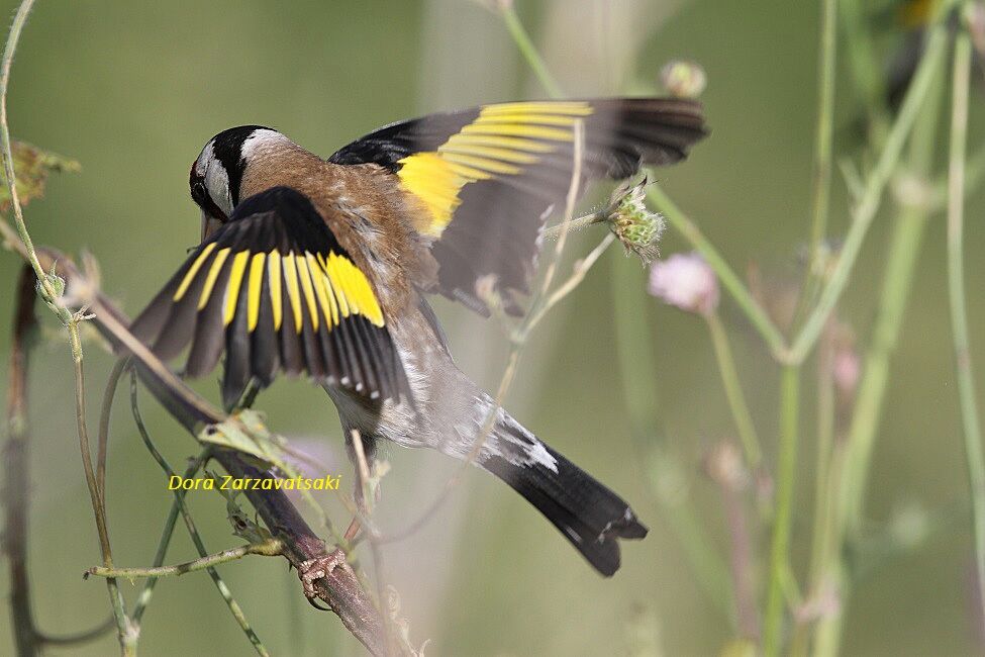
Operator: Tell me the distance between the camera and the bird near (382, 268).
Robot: 15.5 inches
